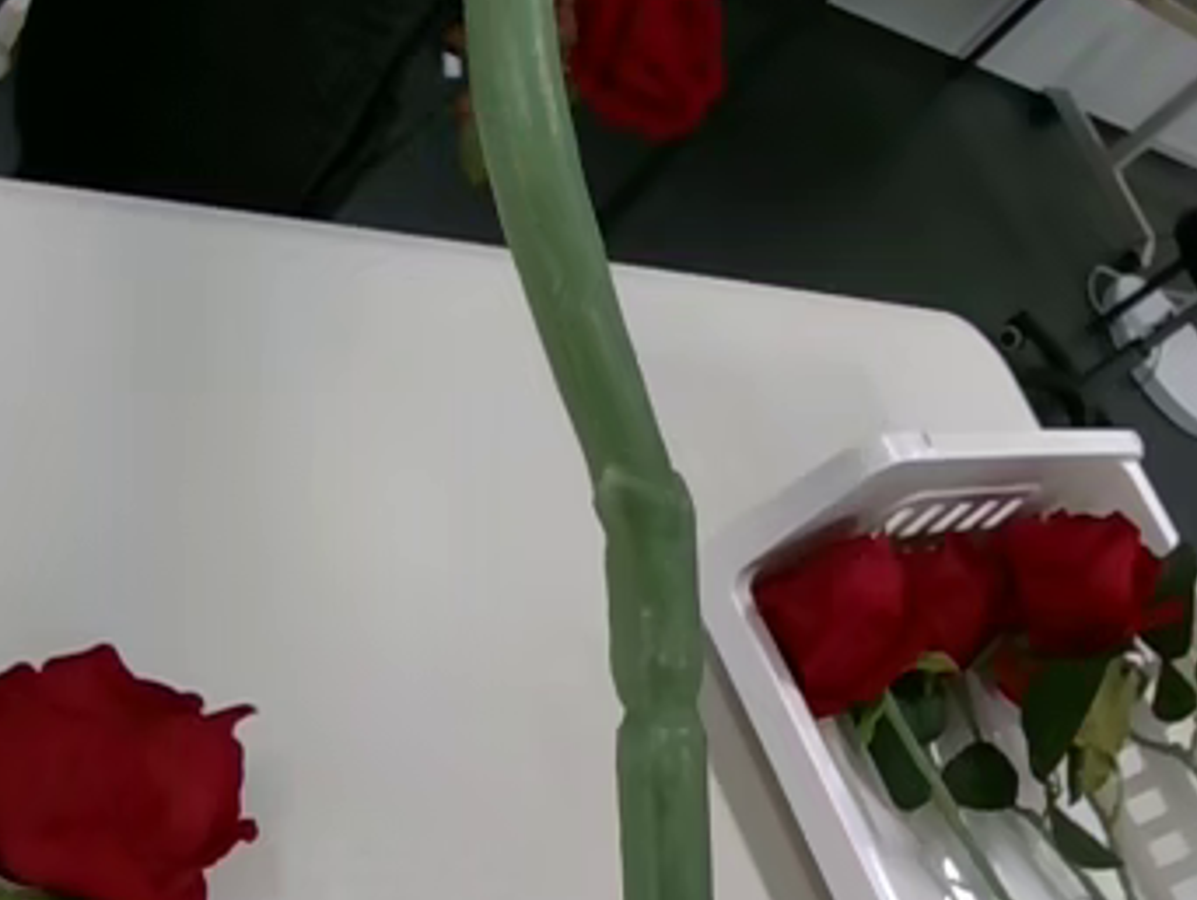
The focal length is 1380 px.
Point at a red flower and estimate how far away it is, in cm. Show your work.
Pixel: (99, 782)
Edge pixels: (37, 888), (132, 677)
Span in the image = √((132 − 37)² + (888 − 677)²) = 231 px
Physical span ≈ 5.9 cm
Distance from the camera = focal length × physical span / span in the image = 1380 × 5.9 / 231 = 35.2 cm
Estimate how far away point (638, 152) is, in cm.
230.1
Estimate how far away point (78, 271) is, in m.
0.50
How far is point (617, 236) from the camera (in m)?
2.12
